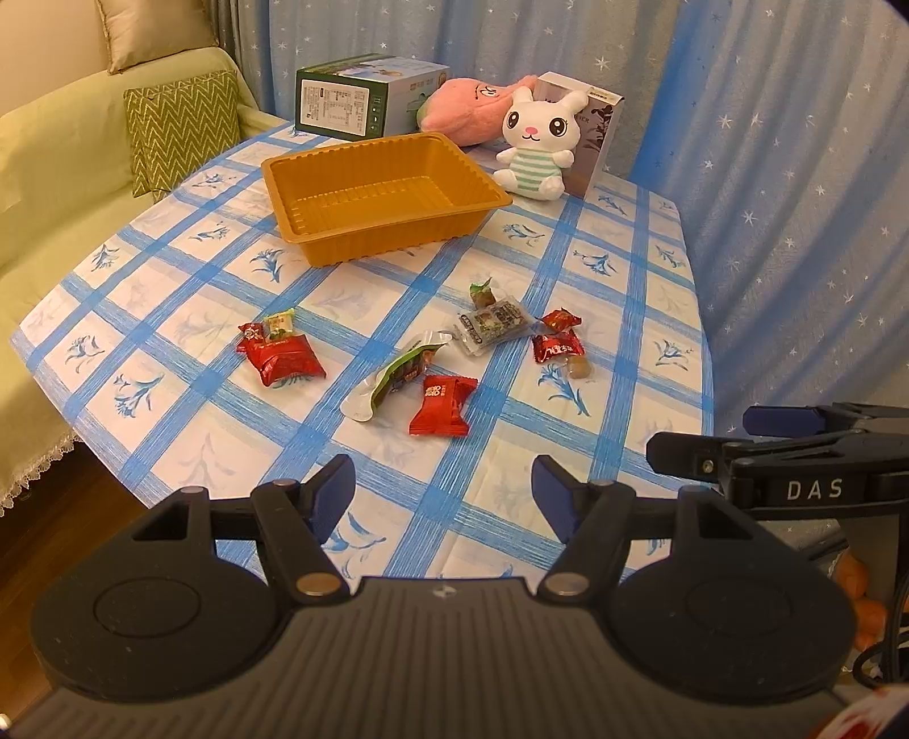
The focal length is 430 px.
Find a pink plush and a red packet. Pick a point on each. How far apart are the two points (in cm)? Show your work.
Pink plush: at (465, 108), depth ≈ 64.5 cm
Red packet: at (446, 393), depth ≈ 35.1 cm
Difference across the image ≈ 46.5 cm
Depth difference = 64.5 - 35.1 = 29.4 cm
Total distance = sqrt(difference across the image^2 + depth difference^2) = sqrt(46.5^2 + 29.4^2) = 55.0 cm
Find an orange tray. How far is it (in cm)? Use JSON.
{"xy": [361, 198], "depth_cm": 56.4}
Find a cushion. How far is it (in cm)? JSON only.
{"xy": [181, 124], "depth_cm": 100.0}
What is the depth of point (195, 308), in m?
0.405
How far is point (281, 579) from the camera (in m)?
0.061
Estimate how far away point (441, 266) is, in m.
0.496
